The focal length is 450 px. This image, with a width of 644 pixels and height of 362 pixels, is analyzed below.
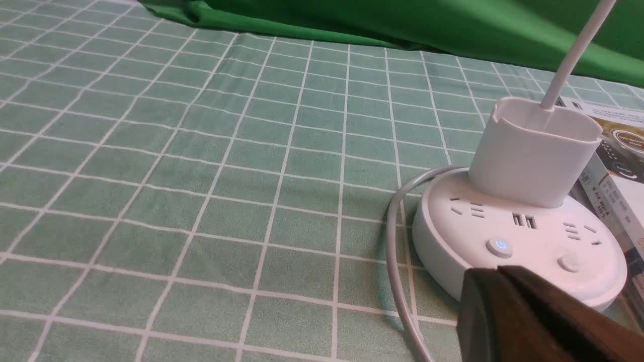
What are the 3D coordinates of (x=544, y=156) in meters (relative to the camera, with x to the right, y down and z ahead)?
(0.143, -0.020, 0.297)

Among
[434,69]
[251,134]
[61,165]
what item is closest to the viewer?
[61,165]

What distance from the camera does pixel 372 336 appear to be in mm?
255

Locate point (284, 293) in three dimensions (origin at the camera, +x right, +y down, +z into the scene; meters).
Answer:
(-0.024, 0.064, 0.271)

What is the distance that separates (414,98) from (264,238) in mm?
282

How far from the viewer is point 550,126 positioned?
1.037 feet

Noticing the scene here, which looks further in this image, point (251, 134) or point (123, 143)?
point (251, 134)

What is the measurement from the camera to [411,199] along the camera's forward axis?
14.16 inches

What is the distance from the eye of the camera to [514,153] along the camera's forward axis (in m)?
0.300

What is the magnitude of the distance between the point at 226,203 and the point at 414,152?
0.601 ft

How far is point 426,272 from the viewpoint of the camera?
30.0 centimetres

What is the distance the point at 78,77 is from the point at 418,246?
365 millimetres

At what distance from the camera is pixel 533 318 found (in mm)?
95

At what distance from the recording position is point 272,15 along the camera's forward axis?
63.4 centimetres

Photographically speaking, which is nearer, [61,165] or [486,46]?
[61,165]

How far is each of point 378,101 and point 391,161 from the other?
0.382ft

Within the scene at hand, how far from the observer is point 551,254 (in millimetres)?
282

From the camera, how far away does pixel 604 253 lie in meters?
0.289

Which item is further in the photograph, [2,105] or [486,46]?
[486,46]

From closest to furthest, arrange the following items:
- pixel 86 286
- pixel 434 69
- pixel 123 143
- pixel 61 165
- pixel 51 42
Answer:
pixel 86 286 < pixel 61 165 < pixel 123 143 < pixel 51 42 < pixel 434 69

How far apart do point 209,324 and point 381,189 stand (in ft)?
0.575

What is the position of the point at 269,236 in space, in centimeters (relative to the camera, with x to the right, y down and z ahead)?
(-3.7, 3.4, 30.7)

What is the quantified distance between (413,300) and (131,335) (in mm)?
161
